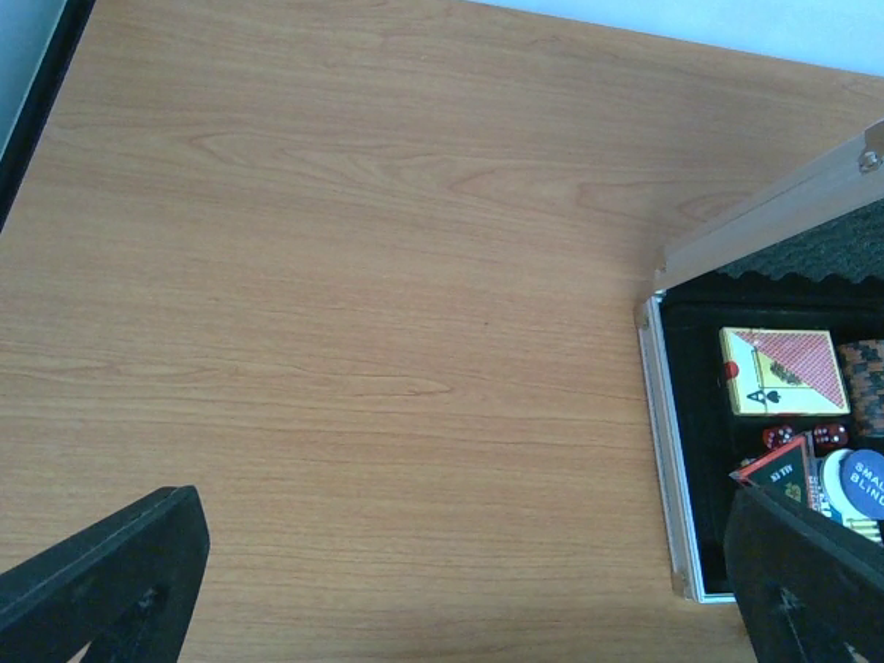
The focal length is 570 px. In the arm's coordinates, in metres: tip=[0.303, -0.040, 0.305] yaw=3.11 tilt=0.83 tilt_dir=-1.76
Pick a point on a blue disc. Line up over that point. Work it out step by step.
Blue disc: pixel (871, 481)
Where the gripper would land: (390, 537)
Error right in the image ≈ 0.329 m
Error up in the image ≈ 0.036 m
Image right, in the arm's axes = (cos(yaw), sin(yaw)) = (cos(3.11), sin(3.11)) = (-1.000, 0.032)
Image up, in the arm's axes = (-sin(yaw), cos(yaw)) = (-0.032, -1.000)
Move = error right * image right + error up * image up = 0.329 * (-1.000, 0.032) + 0.036 * (-0.032, -1.000) = (-0.330, -0.025) m
Goal = tip + move = (0.303, -0.040) + (-0.330, -0.025) = (-0.027, -0.065) m
Length of the move = sqrt((-0.330)^2 + (-0.025)^2) = 0.331 m
Lined up to begin with (within 0.02 m)? 0.331 >= 0.02, so no
